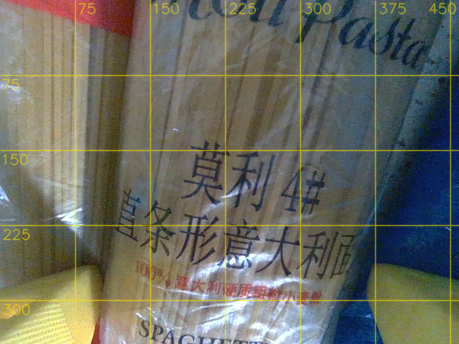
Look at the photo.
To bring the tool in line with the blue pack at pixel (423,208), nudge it right.
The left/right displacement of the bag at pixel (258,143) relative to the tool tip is 0.5 centimetres to the right.
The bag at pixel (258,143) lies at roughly 6.5 centimetres from the camera.
